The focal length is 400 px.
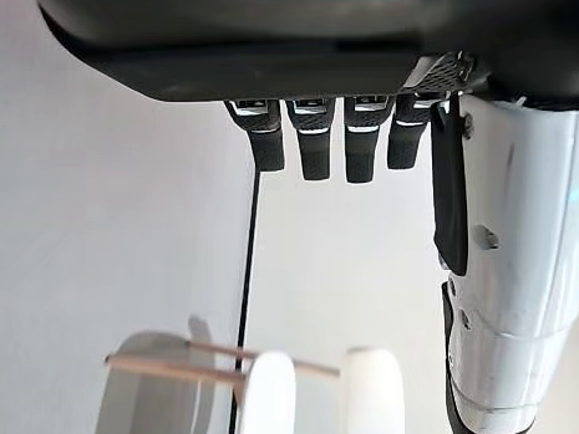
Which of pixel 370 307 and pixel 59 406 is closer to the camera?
pixel 59 406

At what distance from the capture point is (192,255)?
1189mm

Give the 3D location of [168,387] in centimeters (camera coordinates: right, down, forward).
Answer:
(-30.9, 44.4, 110.4)

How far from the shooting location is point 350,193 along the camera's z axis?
4.708 ft

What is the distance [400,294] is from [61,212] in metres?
1.01

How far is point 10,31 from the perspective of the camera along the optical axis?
642 millimetres

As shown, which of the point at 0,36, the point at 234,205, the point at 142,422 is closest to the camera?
the point at 0,36

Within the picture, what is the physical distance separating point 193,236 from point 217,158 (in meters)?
0.28

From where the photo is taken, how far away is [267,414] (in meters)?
0.82

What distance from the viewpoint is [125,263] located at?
3.003ft

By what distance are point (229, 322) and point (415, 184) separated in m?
0.81

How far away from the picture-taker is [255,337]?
1.48 meters

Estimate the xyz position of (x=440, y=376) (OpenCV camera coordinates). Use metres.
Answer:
(0.484, 0.512, 1.252)

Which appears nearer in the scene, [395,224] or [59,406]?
[59,406]

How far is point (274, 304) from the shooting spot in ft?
4.85

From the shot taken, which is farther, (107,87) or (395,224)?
(395,224)

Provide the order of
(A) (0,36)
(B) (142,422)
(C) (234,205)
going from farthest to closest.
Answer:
(C) (234,205), (B) (142,422), (A) (0,36)

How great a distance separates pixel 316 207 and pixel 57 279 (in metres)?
0.89

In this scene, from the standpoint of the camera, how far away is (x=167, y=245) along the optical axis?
1067 mm

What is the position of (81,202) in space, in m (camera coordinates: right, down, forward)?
(-0.379, -0.028, 0.789)

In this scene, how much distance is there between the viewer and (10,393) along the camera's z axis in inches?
26.62

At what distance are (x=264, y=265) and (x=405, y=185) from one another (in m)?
0.59

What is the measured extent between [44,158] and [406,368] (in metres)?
1.14
